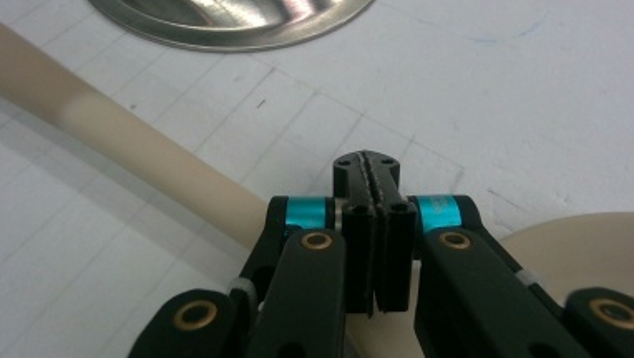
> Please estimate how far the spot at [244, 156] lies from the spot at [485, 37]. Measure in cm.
Approx. 11.1cm
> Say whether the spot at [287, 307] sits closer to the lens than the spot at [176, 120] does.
Yes
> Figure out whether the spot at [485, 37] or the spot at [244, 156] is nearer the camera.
The spot at [244, 156]
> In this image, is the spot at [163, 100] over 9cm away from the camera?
Yes
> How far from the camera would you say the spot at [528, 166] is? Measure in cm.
Approx. 11.9cm
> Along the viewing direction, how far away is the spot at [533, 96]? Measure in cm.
Approx. 13.3cm
